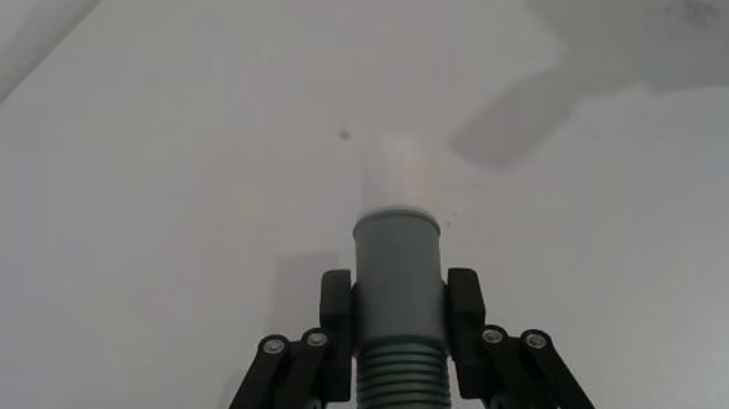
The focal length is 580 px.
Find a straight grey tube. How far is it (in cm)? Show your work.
Pixel: (401, 291)
Opposite edges: (357, 312), (443, 308)
Apparent size = √((443 − 357)² + (312 − 308)²) = 86 px
True size ≈ 2.2 cm
Distance from the camera = focal length × true size / apparent size = 580 × 2.2 / 86 = 14.8 cm
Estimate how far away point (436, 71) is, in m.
0.283
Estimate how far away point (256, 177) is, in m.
0.262
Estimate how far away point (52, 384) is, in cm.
22.3
